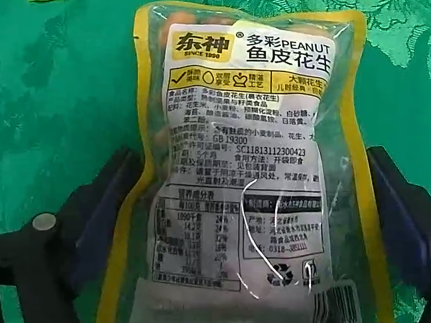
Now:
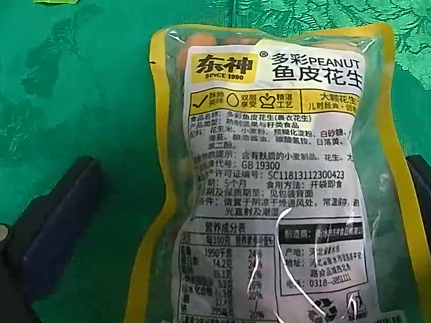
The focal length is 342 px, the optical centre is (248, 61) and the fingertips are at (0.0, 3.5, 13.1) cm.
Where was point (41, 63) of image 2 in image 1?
[37, 58]
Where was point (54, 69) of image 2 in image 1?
[49, 63]
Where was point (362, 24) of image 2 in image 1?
[333, 5]
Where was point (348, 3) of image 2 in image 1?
out of view
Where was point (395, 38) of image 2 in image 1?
[366, 17]
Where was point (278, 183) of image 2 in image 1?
[245, 156]
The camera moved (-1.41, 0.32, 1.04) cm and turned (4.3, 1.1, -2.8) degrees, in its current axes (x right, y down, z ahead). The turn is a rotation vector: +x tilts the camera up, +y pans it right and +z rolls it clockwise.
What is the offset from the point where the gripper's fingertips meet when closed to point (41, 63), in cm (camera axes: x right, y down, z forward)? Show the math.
In image 1: (37, 58)
Lens distortion: too large to triangulate
Estimated depth ≈ 14.0 cm
Right of the camera ≈ -9.8 cm
Down from the camera ≈ 0.1 cm
From the fingertips = (right, down, depth) - fingertips = (-9.8, 0.1, 14.0) - (0.0, 3.5, 13.1) = (-9.8, -3.4, 0.9) cm
Would closing now pinch that exact spot? no
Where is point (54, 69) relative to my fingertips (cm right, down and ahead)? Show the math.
In image 1: (49, 63)
Lens distortion: too large to triangulate
Estimated depth ≈ 13.8 cm
Right of the camera ≈ -8.9 cm
Down from the camera ≈ 0.4 cm
From the fingertips = (right, down, depth) - fingertips = (-8.9, 0.4, 13.8) - (0.0, 3.5, 13.1) = (-8.9, -3.1, 0.7) cm
Would closing now pinch that exact spot? no
